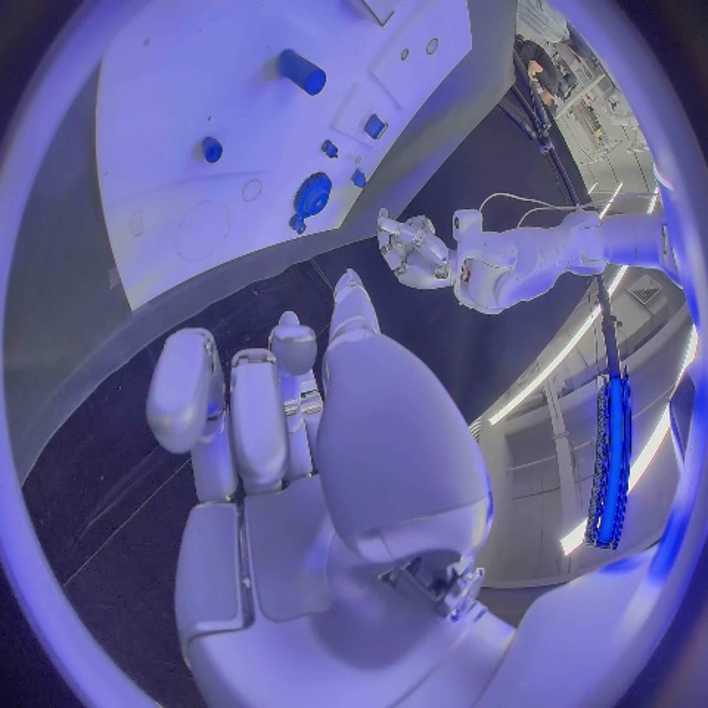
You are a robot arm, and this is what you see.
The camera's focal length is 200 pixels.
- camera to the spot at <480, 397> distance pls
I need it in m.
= 1.014
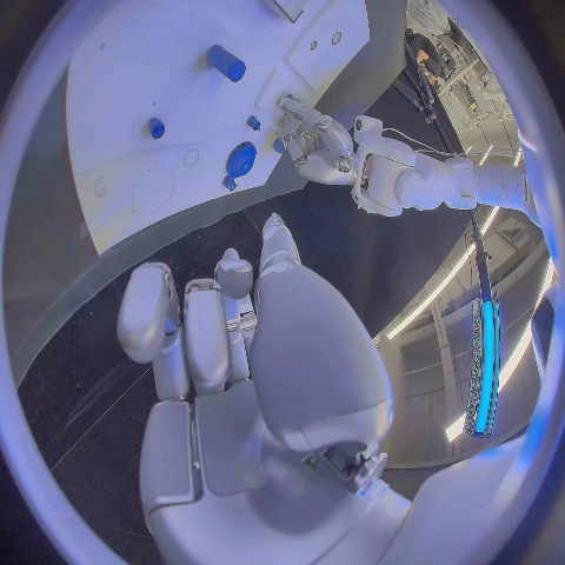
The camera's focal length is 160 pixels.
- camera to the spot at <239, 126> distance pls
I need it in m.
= 0.186
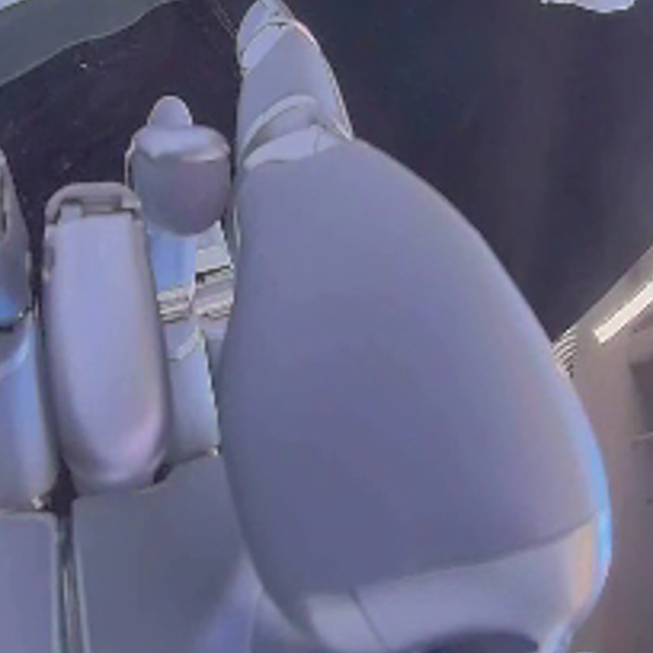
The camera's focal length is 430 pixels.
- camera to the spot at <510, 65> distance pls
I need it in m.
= 0.897
